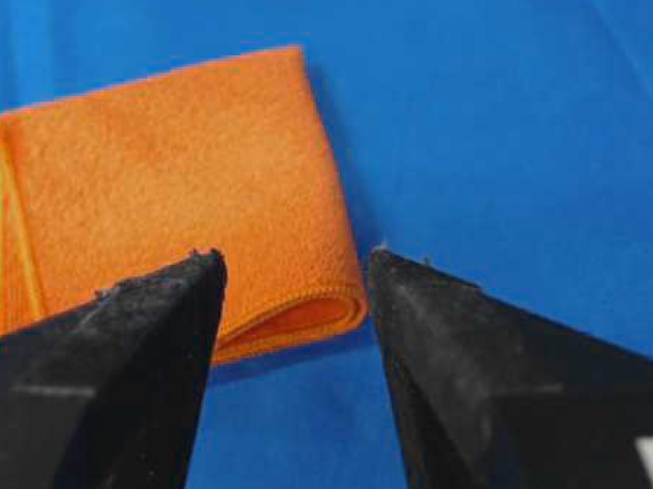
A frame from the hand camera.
Depth check: which is nearer the camera, pixel <146, 175> or pixel <54, 387>?
A: pixel <54, 387> B: pixel <146, 175>
=> A
Depth reading at pixel <572, 143>?
A: 9.6 inches B: 15.8 inches
=> B
How far into the scene is pixel <82, 329>, counting from the camera?
A: 4.2 inches B: 2.4 inches
=> A
What distance is there between pixel <54, 387> and pixel <146, 175>?
A: 6.4 inches B: 12.4 inches
=> B
Compute the norm of the vector from pixel <70, 109> to pixel <375, 195>.
A: 8.8 inches B: 5.5 inches C: 14.2 inches
=> B
is pixel <70, 109> further away than 29 inches from cam
A: No B: Yes
=> A
